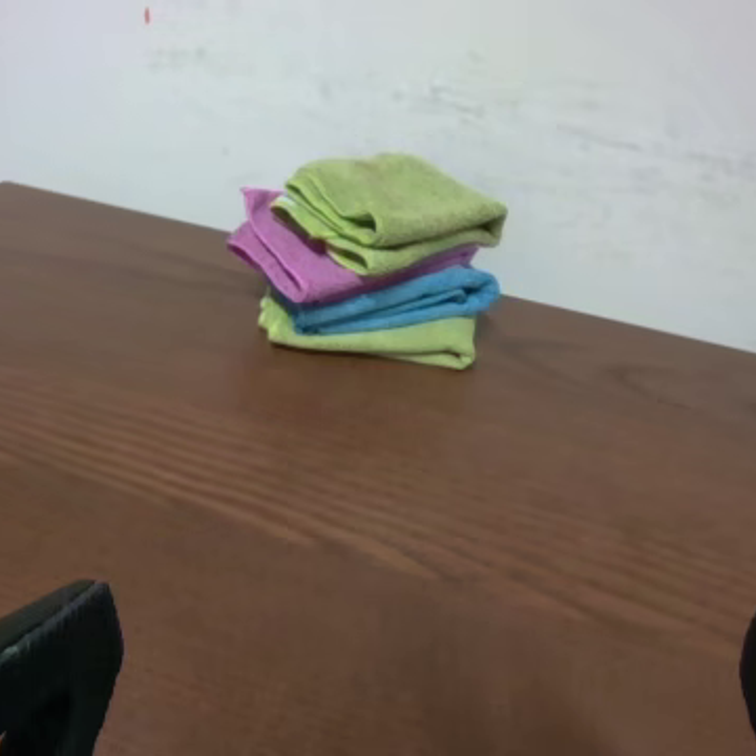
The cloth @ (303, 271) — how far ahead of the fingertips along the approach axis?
Something like 35.9 centimetres.

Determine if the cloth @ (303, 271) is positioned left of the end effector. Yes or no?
yes

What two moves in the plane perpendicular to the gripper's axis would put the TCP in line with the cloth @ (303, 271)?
It's 8.2 centimetres to the left and 6.1 centimetres down.

